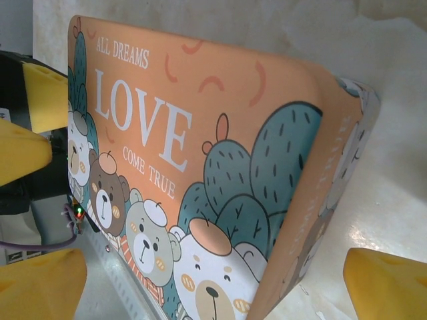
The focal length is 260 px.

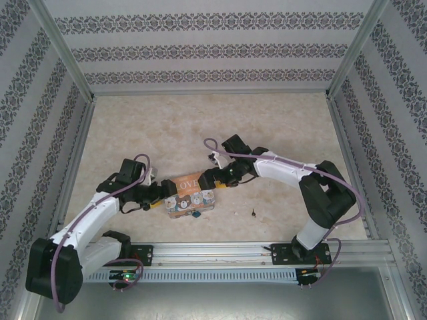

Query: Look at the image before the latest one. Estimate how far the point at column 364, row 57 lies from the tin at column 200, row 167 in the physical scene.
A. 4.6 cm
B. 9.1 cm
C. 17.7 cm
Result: B
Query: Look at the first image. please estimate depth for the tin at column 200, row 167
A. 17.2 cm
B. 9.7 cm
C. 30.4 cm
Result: B
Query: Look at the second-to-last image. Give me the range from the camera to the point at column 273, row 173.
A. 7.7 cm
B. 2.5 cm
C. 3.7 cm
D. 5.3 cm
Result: A
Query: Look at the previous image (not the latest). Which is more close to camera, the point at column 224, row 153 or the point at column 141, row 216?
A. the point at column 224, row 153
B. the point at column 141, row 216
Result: A
